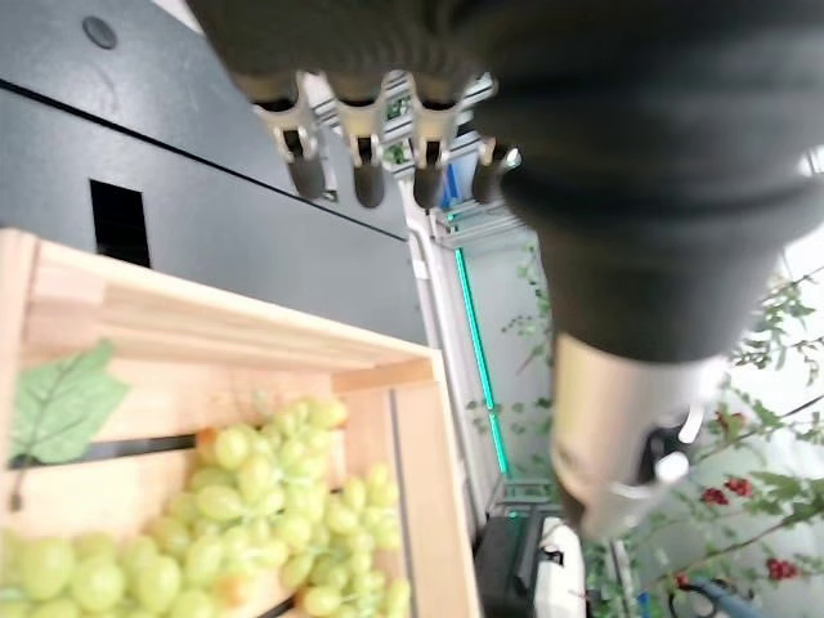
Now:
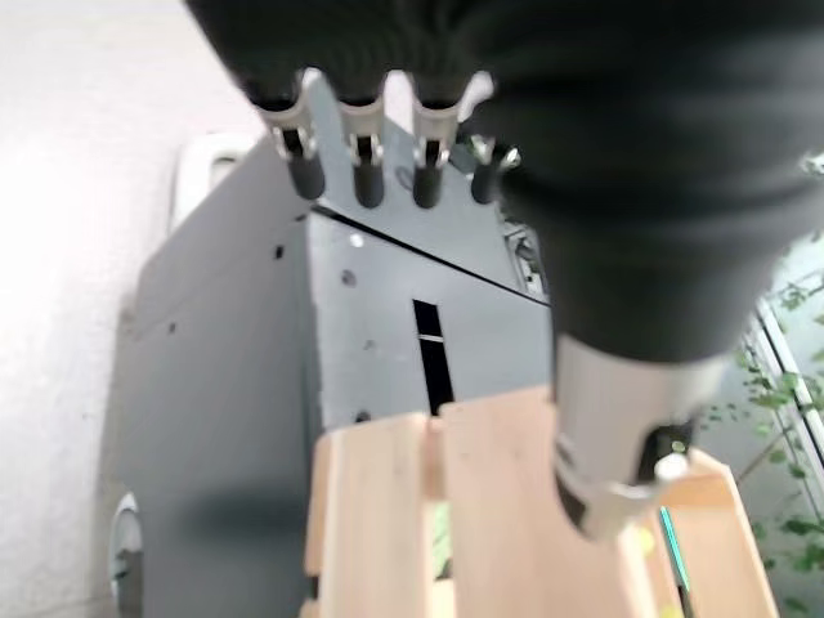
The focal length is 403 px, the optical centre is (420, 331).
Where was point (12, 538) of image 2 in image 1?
out of view
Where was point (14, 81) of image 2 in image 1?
out of view
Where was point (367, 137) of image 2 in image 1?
on the gripper
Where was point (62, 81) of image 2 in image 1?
out of view
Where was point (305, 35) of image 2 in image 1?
on the gripper
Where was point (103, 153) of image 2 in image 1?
out of view
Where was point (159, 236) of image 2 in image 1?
out of view
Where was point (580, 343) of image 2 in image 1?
on the gripper
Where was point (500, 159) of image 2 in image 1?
on the gripper
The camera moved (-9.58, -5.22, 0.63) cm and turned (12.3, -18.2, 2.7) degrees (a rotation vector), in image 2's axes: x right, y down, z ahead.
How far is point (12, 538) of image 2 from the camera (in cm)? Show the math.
Same point in image 1: out of view, so can't triangulate
Estimated depth: about 44.4 cm
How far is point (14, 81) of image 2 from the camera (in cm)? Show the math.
Same point in image 1: out of view, so can't triangulate
Estimated depth: about 62.6 cm
